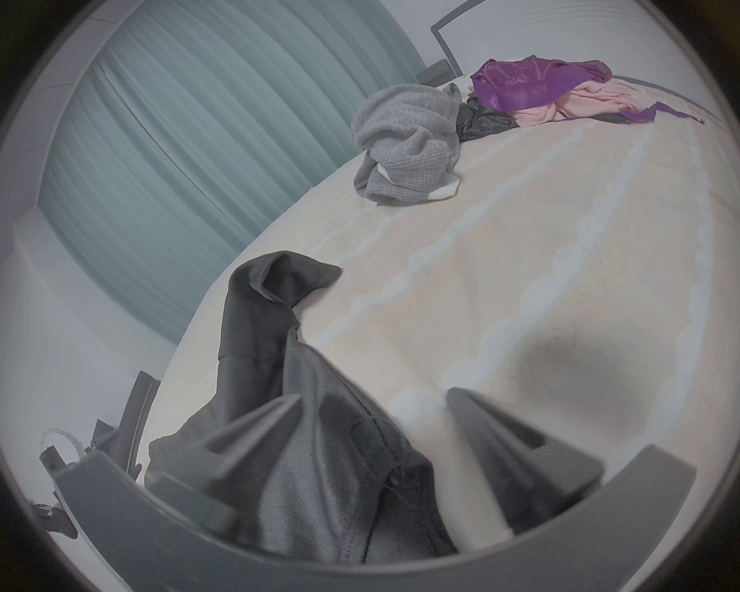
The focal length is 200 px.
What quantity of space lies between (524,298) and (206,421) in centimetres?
28.6

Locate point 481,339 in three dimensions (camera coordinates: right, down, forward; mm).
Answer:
(50, 19, 81)

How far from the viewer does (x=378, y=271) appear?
0.504 ft

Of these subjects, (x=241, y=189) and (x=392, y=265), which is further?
(x=241, y=189)

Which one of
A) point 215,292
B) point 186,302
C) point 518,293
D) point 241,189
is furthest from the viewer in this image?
point 186,302

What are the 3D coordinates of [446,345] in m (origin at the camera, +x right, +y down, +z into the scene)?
(0.036, 0.023, 0.089)

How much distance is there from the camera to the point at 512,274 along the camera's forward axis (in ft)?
0.294

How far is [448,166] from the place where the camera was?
0.197 m

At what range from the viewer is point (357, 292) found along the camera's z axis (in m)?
0.152

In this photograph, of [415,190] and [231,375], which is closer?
[231,375]

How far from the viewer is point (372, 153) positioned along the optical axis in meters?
0.197

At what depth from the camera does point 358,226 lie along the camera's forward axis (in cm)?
22.9

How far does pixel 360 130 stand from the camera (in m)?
0.220

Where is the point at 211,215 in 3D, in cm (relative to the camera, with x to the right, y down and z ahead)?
(-109.7, -56.0, 110.1)

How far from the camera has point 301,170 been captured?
1.112m

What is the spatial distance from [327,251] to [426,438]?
0.215 m

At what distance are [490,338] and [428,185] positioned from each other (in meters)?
0.146

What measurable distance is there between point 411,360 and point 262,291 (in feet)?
0.367

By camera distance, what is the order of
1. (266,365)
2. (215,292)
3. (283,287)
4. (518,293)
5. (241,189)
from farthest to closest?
(241,189) → (215,292) → (283,287) → (266,365) → (518,293)

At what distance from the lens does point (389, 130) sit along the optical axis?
0.171m

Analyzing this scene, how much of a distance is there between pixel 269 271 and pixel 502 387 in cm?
15.6

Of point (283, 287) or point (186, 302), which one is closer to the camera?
point (283, 287)

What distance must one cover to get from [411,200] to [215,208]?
150.2cm
